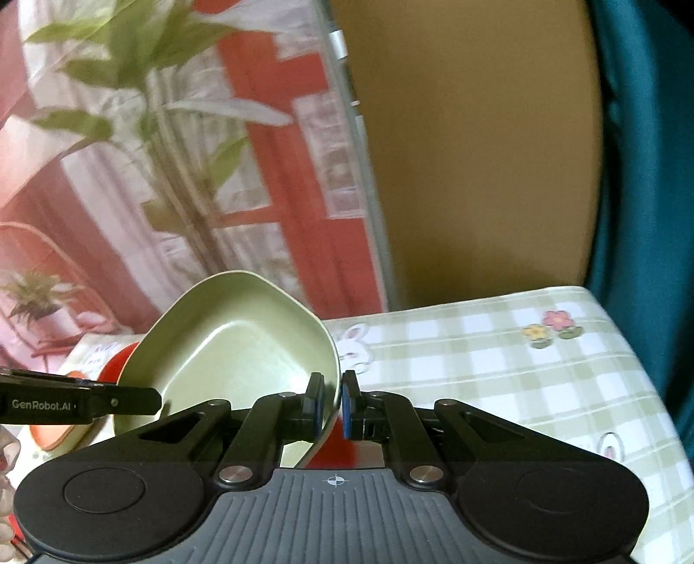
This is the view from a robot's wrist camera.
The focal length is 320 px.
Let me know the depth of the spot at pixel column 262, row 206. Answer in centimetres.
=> I'd estimate 38.3 centimetres.
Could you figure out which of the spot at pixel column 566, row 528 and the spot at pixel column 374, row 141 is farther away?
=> The spot at pixel column 374, row 141 is further away.
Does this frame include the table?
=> yep
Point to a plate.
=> column 234, row 343
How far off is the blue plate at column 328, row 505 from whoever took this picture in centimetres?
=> I can't see the blue plate here.
